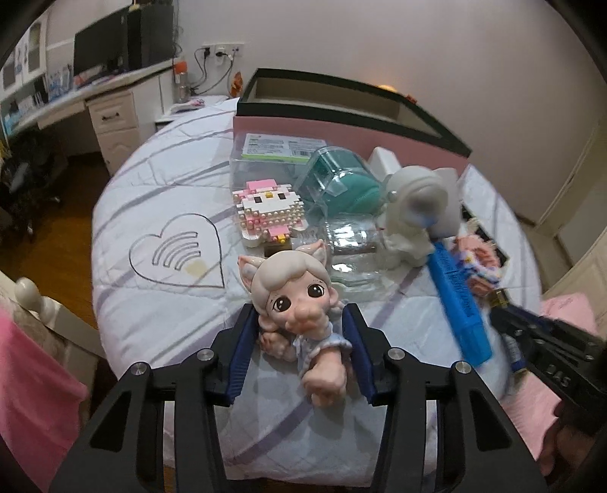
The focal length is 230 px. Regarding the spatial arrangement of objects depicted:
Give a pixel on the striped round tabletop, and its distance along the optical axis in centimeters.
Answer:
(159, 303), 11.5 centimeters

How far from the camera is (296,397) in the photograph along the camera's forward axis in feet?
0.317

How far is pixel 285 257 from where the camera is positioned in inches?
4.15

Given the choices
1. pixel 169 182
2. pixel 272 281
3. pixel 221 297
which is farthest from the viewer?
pixel 169 182

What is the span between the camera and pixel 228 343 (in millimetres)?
83

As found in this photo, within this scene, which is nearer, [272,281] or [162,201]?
[272,281]

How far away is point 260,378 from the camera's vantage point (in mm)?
101

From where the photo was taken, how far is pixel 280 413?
0.091 m

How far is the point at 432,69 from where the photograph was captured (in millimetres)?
924

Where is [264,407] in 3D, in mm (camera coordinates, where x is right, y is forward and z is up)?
(-16, 92, -75)

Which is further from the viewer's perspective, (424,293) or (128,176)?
(128,176)

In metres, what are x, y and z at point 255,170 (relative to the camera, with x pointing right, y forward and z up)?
(-0.032, 0.168, 0.060)

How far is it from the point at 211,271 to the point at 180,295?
0.95 inches

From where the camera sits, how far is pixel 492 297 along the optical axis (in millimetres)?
144

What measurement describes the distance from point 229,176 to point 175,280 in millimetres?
107

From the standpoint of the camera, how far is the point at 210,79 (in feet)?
3.403

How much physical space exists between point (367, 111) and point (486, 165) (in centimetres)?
182.0

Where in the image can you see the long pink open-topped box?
(341, 132)

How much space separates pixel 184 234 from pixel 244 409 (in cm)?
11.5
